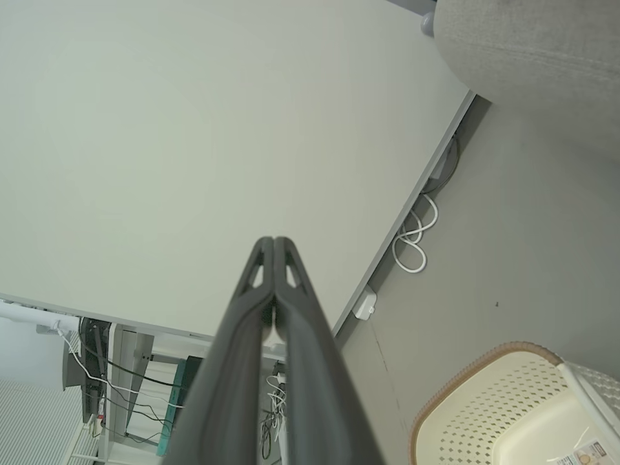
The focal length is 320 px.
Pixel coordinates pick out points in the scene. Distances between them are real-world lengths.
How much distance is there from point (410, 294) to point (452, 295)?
0.458ft

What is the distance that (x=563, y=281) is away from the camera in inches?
19.77

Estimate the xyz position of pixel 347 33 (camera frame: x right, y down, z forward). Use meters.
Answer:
(0.069, -0.377, 0.597)

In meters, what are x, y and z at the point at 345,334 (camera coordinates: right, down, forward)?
(0.116, 0.351, 1.096)

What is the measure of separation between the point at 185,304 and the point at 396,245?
2.095ft

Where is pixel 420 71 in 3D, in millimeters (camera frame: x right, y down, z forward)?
(221, -327, 655)

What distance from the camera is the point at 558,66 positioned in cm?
21.7

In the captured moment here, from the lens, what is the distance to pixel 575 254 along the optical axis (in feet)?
1.63

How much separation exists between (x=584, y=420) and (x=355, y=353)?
64.1 cm

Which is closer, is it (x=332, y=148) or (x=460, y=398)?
(x=460, y=398)

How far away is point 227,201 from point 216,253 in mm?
154

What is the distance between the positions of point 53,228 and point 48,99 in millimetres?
314

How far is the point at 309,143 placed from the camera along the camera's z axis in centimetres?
69.5

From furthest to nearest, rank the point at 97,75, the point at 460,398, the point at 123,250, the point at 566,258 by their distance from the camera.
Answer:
the point at 123,250, the point at 97,75, the point at 566,258, the point at 460,398

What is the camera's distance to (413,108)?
2.272ft

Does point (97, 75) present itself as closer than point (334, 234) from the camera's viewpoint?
Yes

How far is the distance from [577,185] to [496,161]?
0.585 ft

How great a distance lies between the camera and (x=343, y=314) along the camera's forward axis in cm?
97.4

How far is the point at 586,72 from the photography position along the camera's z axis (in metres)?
0.20

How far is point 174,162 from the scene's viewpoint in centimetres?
66.9

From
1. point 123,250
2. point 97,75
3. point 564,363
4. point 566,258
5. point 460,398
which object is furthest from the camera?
point 123,250

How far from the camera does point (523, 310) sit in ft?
1.81

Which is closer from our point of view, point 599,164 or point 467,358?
point 599,164
